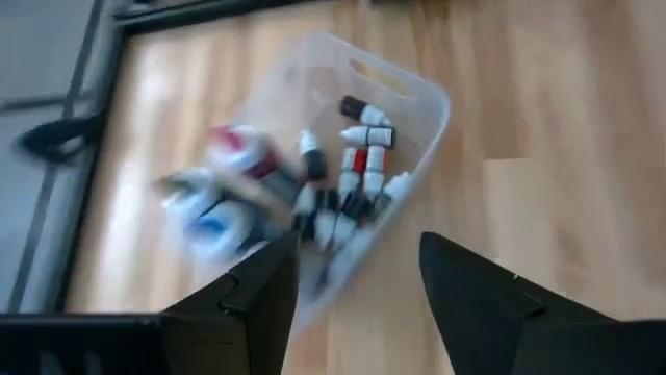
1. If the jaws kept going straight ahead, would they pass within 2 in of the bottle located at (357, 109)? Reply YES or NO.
YES
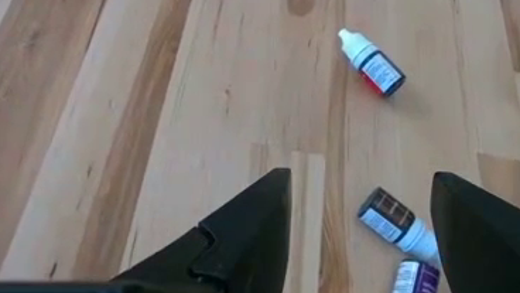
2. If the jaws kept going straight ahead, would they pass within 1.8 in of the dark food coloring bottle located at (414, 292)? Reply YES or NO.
NO
